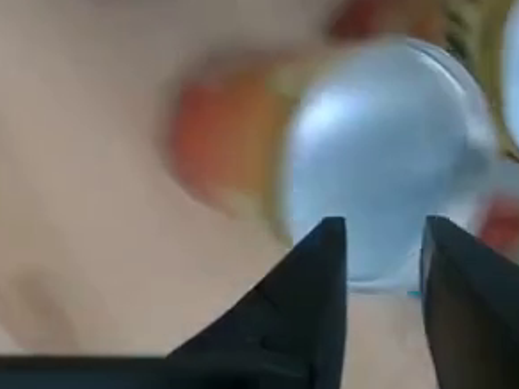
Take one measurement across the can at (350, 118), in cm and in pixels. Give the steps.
Physical span: about 6.1 cm
Edges: (281, 238), (398, 37)
Span in pixels = sqrt((398 - 281)^2 + (238 - 37)^2) = 233 px
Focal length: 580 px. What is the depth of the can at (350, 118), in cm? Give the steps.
Distance from the camera = focal length * physical span / span in pixels = 580 * 6.1 / 233 = 15.2 cm
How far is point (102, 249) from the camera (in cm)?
20.8
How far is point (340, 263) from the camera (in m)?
0.09
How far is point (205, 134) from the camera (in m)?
0.19
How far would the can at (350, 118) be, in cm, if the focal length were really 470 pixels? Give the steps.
Distance from the camera = focal length * physical span / span in pixels = 470 * 6.1 / 233 = 12.3 cm
